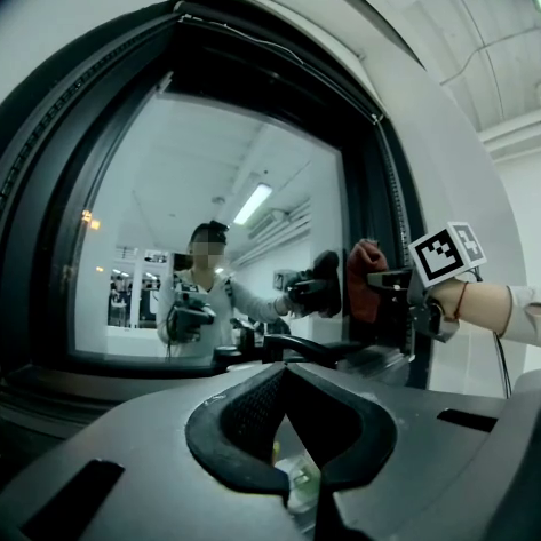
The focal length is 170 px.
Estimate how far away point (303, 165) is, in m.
1.91
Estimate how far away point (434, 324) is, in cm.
20.6
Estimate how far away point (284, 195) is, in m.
2.54
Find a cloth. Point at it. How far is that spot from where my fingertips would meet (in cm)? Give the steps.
Where the fingertips would meet: pixel (291, 359), depth ≈ 11.0 cm
Cloth: pixel (366, 259), depth ≈ 30.7 cm
Ahead = object depth - fingertip depth = 30.7 - 11.0 = 19.7 cm
Right of the fingertips ≈ 15.6 cm
Down from the fingertips ≈ -9.4 cm
Total distance = √(ahead² + right² + down²) = √(19.7² + 15.6² + (-9.4)²) = 26.8 cm
